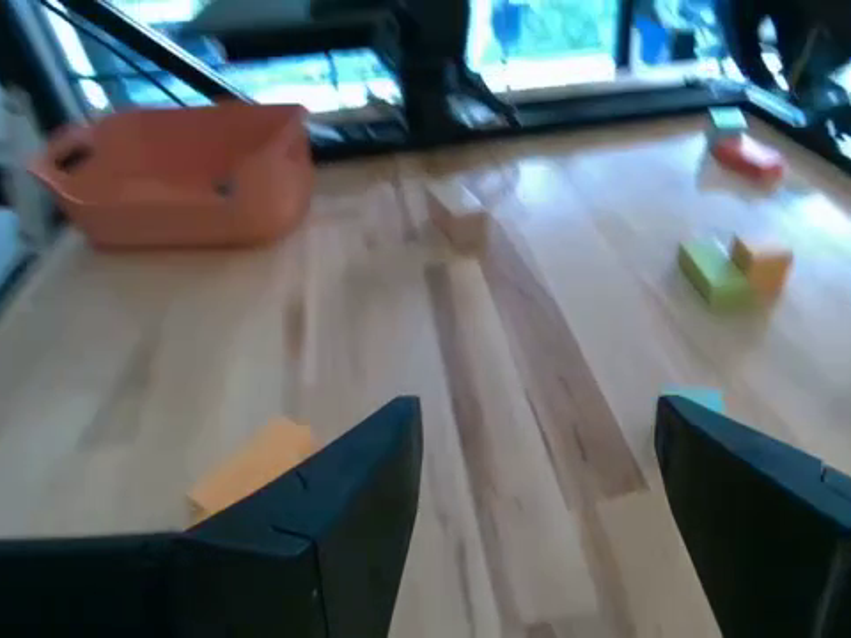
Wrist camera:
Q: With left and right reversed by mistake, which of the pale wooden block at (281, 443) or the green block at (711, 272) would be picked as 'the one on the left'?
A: the green block
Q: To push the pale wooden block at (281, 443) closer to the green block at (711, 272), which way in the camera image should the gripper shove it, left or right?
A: right
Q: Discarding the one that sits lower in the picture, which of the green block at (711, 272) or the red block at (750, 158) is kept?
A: the red block
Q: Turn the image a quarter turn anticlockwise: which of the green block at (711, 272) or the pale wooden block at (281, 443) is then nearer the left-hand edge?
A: the green block
